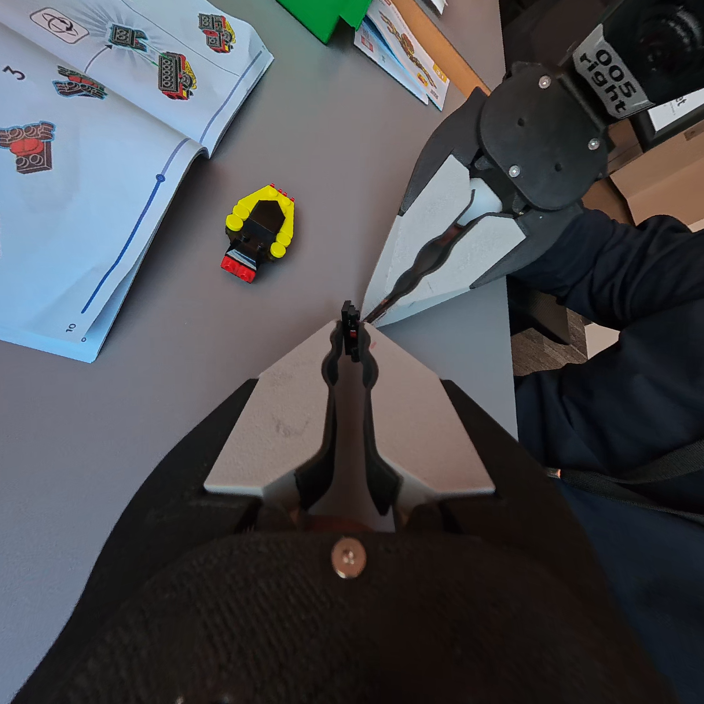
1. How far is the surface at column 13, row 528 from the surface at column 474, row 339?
Roughly 27.2 centimeters
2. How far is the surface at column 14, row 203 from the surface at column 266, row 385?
Roughly 11.0 centimeters
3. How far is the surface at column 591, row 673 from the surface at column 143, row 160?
Roughly 18.9 centimeters
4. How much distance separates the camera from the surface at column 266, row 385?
Roughly 9.3 centimeters
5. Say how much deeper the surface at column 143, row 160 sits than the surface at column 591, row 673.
Roughly 8.4 centimeters
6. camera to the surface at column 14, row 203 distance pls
Roughly 10.2 centimeters
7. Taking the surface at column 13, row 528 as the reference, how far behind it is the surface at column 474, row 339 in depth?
Roughly 16.4 centimeters
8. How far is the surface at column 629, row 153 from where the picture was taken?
Roughly 377.2 centimeters
